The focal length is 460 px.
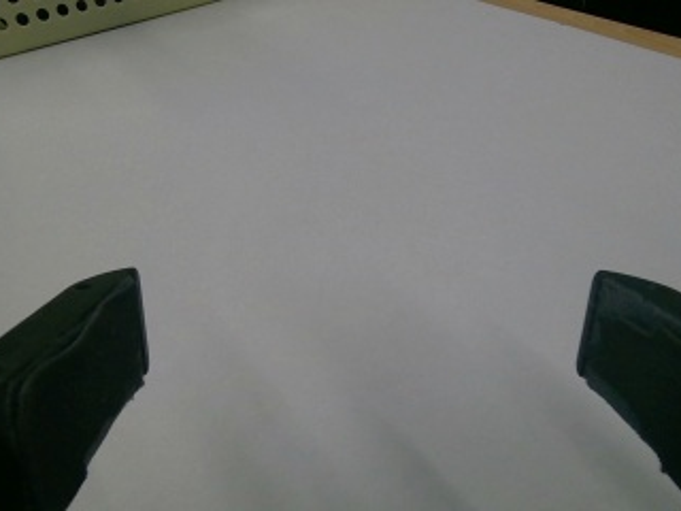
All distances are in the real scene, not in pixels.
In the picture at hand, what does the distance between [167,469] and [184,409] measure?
0.018m

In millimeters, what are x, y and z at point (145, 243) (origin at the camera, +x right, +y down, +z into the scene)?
(-84, -5, 196)

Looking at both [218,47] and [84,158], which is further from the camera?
[218,47]

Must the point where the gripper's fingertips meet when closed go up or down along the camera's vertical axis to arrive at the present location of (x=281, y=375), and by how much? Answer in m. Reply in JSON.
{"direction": "down", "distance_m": 0.033}

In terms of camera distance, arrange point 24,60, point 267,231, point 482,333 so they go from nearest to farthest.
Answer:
point 482,333 < point 267,231 < point 24,60

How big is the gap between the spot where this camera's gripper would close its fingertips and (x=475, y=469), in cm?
6.7

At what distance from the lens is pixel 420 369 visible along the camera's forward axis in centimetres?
15.5

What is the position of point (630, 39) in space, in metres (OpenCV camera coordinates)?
(0.239, -0.179, 0.390)

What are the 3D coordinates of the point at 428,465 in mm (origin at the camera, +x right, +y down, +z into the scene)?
(25, 60, 133)

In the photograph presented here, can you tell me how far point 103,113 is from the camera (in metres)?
0.277

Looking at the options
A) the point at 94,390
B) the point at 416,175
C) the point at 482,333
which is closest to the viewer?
the point at 94,390

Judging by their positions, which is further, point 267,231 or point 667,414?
point 267,231

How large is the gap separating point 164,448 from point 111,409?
6.6 cm

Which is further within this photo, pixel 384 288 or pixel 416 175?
pixel 416 175

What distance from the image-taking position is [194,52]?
342 mm

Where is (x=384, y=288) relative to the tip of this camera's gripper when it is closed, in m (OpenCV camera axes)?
(0.013, 0.006, 0.067)

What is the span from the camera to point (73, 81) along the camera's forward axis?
12.15 inches

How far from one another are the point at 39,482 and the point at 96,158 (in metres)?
0.220

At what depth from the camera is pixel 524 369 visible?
15.5cm

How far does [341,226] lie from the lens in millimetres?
205

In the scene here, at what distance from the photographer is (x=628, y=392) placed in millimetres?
82

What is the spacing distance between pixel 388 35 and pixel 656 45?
0.719ft

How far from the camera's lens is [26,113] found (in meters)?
0.277

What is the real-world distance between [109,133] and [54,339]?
0.761 feet

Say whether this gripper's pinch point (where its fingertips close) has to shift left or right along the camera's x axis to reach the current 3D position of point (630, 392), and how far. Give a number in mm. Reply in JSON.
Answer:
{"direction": "right", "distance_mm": 46}

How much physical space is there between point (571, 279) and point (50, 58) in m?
0.380

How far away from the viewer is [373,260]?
7.49 inches
